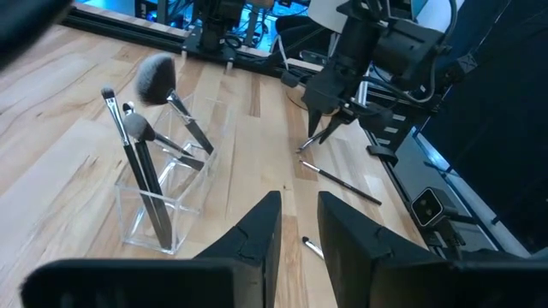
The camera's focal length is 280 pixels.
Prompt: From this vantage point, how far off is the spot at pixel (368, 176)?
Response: About 48.0 cm.

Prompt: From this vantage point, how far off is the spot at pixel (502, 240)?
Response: About 181.1 cm.

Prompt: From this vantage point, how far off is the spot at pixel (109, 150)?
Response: About 36.5 cm.

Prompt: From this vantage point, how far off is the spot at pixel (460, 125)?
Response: About 233.4 cm.

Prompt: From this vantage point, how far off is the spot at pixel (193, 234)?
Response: About 30.3 cm.

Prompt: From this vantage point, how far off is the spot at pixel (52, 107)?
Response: About 40.0 cm.

